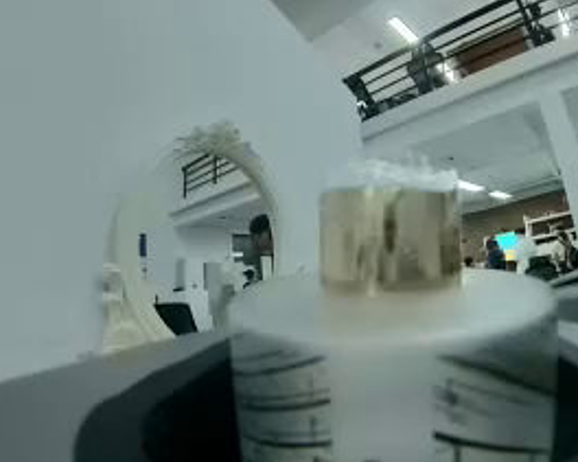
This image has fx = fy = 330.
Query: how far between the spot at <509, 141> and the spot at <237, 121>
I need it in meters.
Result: about 3.68 m
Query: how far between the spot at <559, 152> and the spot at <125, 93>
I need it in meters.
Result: about 2.96 m
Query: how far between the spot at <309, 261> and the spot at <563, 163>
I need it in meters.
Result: about 2.40 m
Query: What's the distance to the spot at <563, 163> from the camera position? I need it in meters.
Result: about 2.06 m
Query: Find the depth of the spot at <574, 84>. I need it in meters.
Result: about 1.97 m
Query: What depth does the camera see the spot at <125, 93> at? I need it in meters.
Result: about 0.86 m
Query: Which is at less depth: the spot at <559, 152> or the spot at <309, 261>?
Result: the spot at <309, 261>
